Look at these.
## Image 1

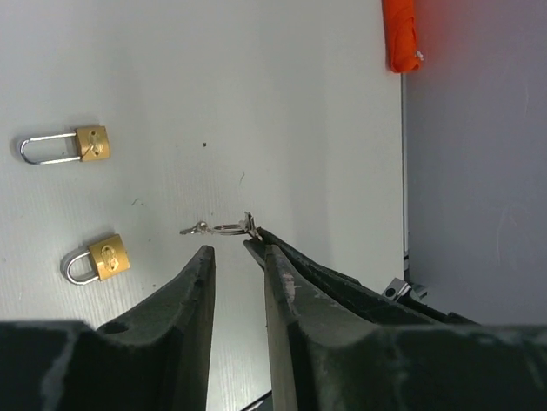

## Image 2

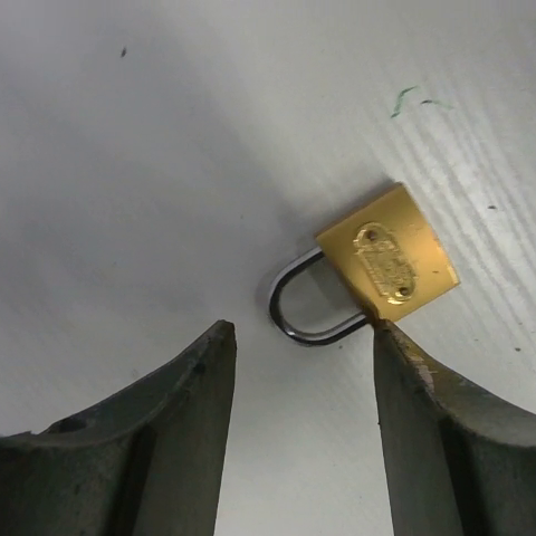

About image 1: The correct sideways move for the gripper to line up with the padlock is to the left.
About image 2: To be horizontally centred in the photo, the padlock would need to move left.
